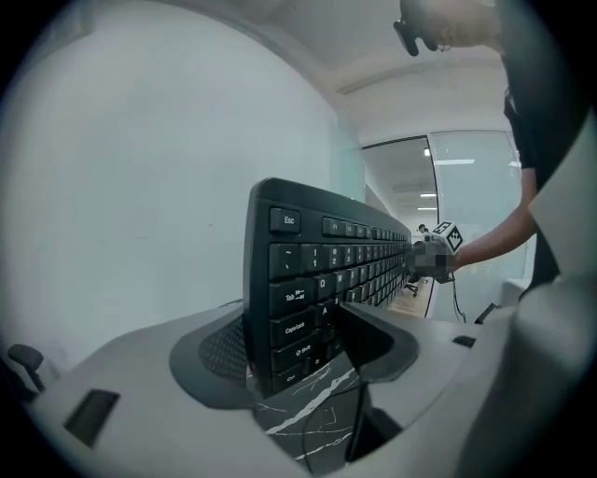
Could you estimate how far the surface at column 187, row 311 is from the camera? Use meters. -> 0.464
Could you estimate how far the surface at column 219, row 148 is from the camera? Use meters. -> 0.546
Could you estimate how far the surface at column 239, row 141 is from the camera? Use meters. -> 0.610
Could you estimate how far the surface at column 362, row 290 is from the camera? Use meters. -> 0.126
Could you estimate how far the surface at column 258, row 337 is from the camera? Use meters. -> 0.079
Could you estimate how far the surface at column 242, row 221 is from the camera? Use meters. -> 0.666
